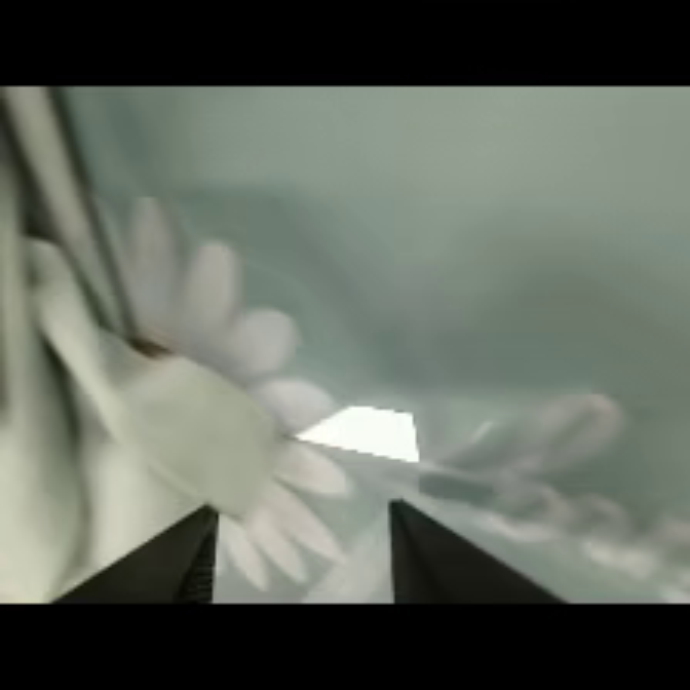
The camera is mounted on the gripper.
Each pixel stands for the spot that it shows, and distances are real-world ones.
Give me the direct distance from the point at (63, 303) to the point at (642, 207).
Roughly 0.150 m.
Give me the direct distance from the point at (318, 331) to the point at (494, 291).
Roughly 0.047 m.
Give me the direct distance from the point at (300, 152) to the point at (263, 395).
Roughly 0.069 m.
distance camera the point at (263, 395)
Estimated at 0.192 m.
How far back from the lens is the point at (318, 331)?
The depth is 0.169 m.
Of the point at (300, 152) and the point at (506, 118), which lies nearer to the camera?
It's the point at (506, 118).
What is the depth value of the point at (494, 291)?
Depth: 0.136 m.
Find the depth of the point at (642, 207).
0.114 m from the camera.
